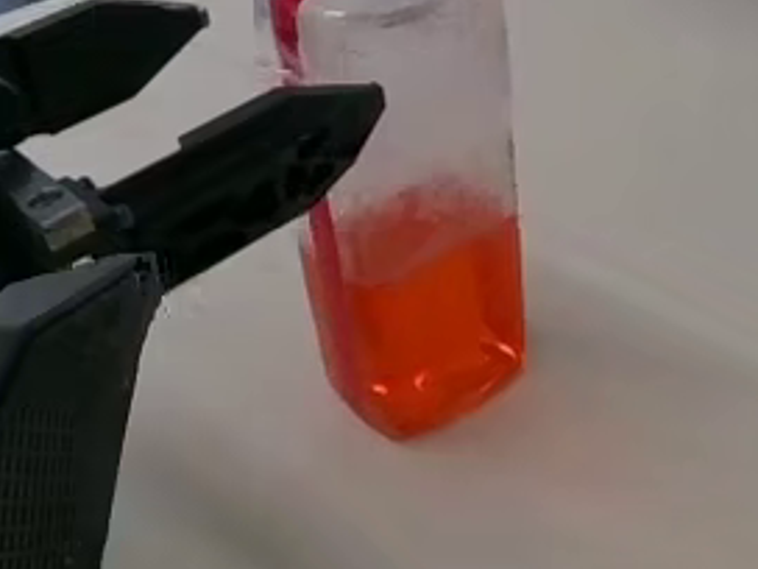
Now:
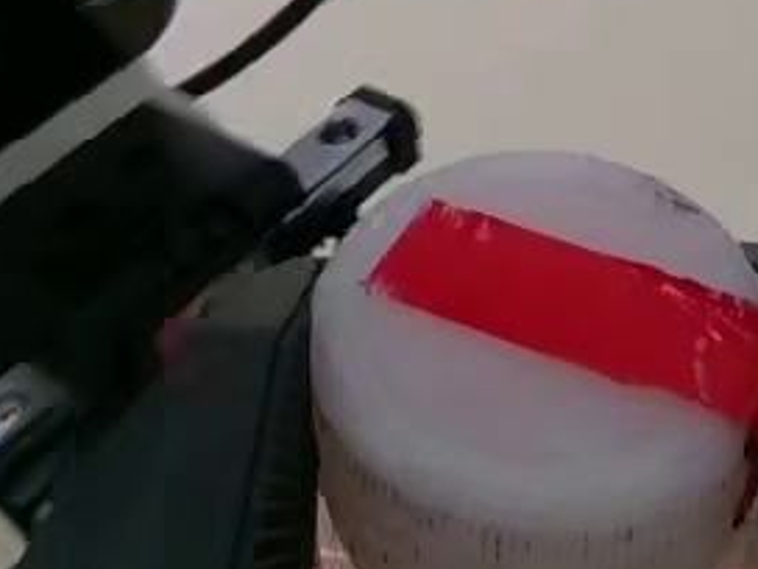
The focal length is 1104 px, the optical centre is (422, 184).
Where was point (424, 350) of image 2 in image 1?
moved
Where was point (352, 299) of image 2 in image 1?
moved
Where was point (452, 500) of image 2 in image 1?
moved
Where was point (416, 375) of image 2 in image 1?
moved
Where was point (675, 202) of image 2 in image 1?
moved
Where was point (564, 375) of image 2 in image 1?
moved
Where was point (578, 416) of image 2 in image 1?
moved
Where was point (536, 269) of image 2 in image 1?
moved
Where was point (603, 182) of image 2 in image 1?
moved
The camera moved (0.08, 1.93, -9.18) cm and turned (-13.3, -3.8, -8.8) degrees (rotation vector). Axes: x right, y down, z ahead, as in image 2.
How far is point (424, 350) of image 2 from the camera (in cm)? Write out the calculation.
In image 1: it moved, so can't triangulate
Depth ≈ 8.4 cm
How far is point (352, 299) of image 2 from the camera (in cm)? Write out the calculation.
In image 1: it moved, so can't triangulate
Depth ≈ 8.8 cm
